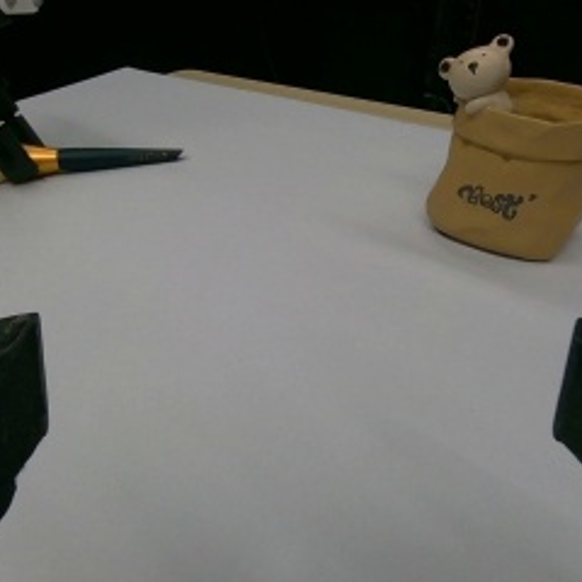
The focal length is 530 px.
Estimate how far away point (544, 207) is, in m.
0.263
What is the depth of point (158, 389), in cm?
22.8
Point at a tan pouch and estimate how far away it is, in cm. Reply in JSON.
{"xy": [525, 170], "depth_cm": 25.7}
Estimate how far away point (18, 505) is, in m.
0.187
